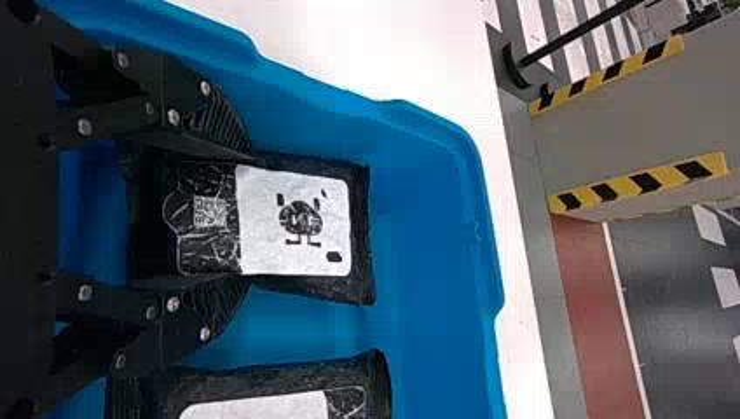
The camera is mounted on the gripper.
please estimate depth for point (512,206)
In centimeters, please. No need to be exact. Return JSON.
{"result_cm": 43}
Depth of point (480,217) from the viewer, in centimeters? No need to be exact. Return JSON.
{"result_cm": 25}
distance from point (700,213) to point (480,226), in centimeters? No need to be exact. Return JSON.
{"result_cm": 701}
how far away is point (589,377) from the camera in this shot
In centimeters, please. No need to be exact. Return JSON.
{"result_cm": 204}
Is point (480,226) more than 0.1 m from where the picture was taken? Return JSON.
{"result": true}
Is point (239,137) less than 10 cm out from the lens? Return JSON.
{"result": false}
